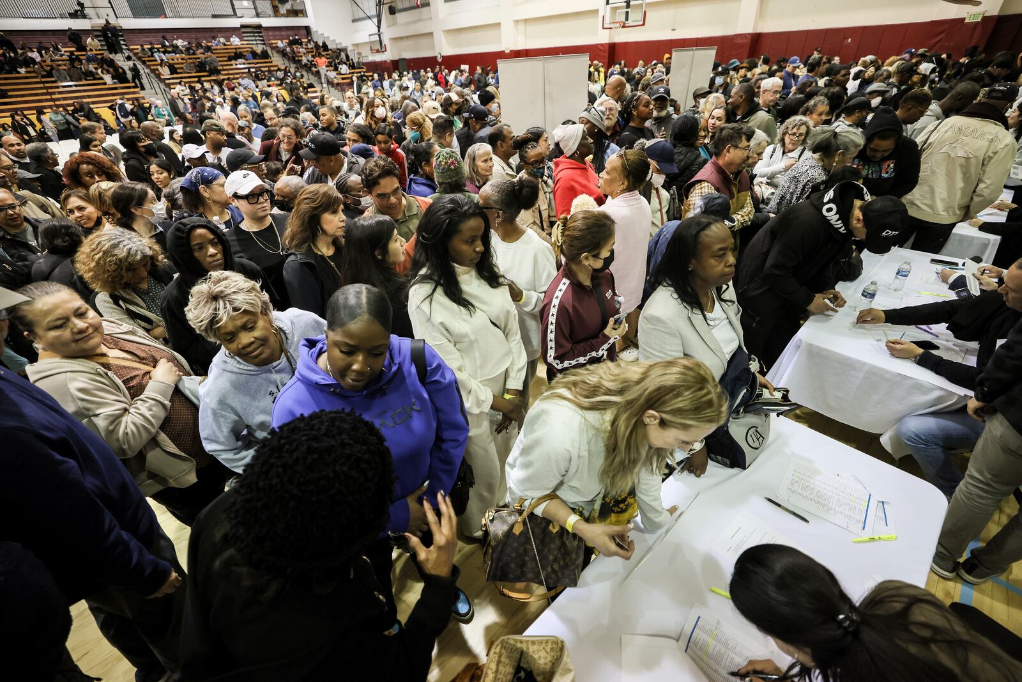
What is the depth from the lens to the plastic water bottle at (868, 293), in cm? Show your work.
Edge pixels: (872, 280), (860, 310)
Physical size across the view ≈ 21.7 cm
Size in pixels = sqrt((872 - 860)^2 + (310 - 280)^2) = 32 px
Focal length ≈ 440 px
Depth = focal length * physical size / size in pixels = 440 * 21.7 / 32 = 298.4 cm
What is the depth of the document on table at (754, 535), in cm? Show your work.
Edge pixels: (742, 511), (788, 544)
Physical size across the view ≈ 20.1 cm
Size in pixels = sqrt((788 - 742)^2 + (544 - 511)^2) = 57 px
Depth = focal length * physical size / size in pixels = 440 * 20.1 / 57 = 155.2 cm
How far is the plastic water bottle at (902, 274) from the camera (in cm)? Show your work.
Edge pixels: (908, 261), (895, 291)
Physical size across the view ≈ 22.7 cm
Size in pixels = sqrt((908 - 895)^2 + (291 - 261)^2) = 33 px
Depth = focal length * physical size / size in pixels = 440 * 22.7 / 33 = 302.7 cm
